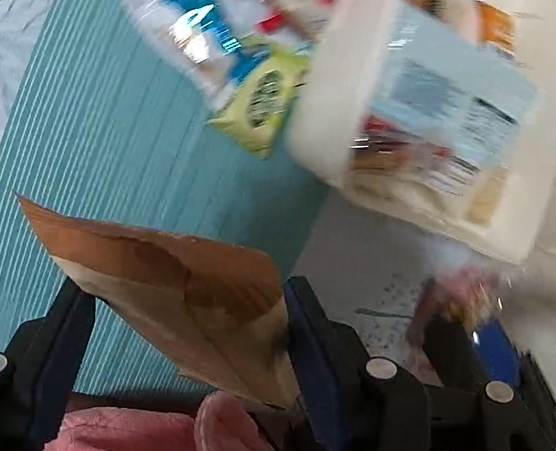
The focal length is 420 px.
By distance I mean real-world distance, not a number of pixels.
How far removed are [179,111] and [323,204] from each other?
129mm

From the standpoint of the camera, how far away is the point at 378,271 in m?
0.37

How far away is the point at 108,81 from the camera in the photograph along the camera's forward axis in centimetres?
22.4

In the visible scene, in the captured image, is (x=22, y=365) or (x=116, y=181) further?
(x=116, y=181)

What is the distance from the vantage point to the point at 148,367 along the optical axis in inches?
11.82

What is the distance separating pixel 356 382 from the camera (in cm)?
8.4

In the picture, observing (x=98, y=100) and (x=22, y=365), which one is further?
(x=98, y=100)

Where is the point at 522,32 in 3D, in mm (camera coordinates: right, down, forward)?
(258, -177, 340)

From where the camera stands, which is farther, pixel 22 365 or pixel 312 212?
pixel 312 212

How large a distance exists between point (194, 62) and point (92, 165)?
9.0cm

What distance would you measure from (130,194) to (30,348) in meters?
0.19

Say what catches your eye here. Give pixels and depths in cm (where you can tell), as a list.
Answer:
- flat brown paper packet (178, 291)
- blue packet (205, 31): 23.3 cm
- bin (541, 3)
- teal striped cloth (103, 140): 23.5 cm

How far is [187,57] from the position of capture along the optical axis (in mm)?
237

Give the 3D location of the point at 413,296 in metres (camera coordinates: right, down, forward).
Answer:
(0.139, 0.072, 0.408)

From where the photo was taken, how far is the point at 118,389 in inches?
11.62

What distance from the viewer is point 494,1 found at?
0.34m

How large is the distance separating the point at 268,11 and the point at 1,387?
0.811ft

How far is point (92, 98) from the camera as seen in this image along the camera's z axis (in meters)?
0.22
